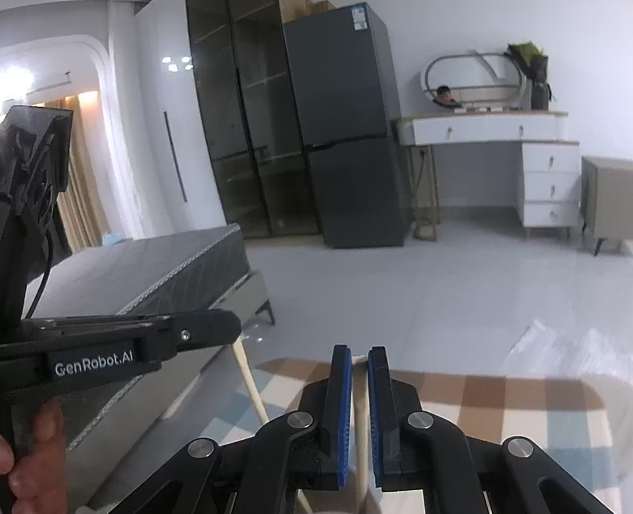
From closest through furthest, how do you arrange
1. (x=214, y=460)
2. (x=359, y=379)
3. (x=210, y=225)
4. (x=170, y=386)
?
(x=214, y=460) < (x=359, y=379) < (x=170, y=386) < (x=210, y=225)

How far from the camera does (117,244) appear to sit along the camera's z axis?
162.0 cm

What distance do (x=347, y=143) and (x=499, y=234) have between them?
40.21 inches

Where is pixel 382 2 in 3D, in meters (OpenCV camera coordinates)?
(0.366, -1.715, 1.638)

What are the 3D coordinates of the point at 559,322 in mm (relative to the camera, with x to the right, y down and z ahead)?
(867, 231, 902)

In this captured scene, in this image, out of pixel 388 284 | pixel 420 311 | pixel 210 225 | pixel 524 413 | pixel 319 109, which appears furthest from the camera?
pixel 210 225

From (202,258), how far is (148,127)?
2.055 m

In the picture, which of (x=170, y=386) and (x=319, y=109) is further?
(x=319, y=109)

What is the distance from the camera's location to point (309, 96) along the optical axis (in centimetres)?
161.0

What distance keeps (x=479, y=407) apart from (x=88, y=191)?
437.2cm

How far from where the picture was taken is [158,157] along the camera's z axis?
2.430 meters

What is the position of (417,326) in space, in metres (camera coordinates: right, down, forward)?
(0.368, 0.255, 1.124)

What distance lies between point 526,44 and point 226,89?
188.7 cm

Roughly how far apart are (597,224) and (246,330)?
1.743 meters

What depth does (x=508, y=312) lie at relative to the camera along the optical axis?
41.30 inches

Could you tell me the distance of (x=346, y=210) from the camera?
6.012 feet

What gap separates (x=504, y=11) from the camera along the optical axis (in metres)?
1.322

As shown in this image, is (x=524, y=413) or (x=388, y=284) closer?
(x=524, y=413)

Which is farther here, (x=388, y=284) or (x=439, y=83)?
(x=439, y=83)

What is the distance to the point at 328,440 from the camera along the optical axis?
0.069 m

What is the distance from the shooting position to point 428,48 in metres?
1.665

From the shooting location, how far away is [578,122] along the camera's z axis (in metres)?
1.407

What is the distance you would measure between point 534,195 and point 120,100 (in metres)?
3.056
